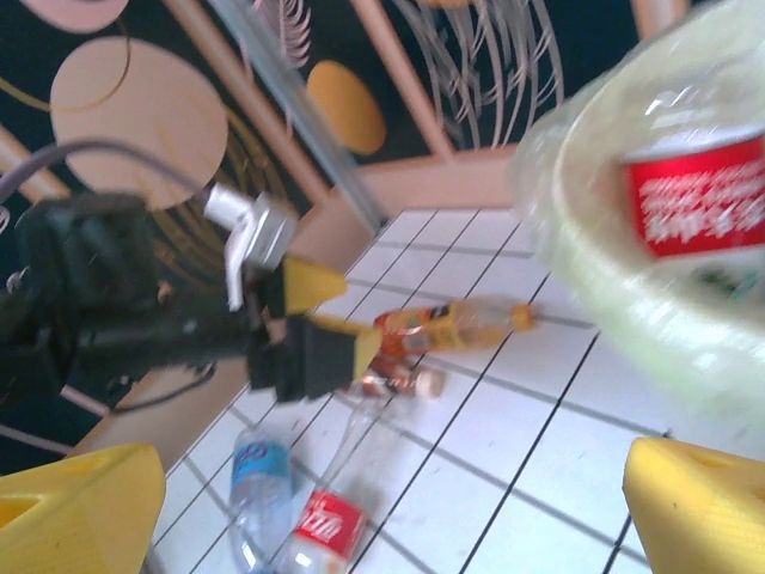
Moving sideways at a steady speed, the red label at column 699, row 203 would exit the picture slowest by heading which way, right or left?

Left

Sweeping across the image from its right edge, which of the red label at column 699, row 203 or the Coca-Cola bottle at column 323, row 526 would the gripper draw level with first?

The red label

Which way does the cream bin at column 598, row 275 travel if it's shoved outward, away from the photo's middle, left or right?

Right

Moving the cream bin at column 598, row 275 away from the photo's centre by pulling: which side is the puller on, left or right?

Right

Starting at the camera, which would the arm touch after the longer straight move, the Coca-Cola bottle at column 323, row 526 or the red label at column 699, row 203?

The Coca-Cola bottle

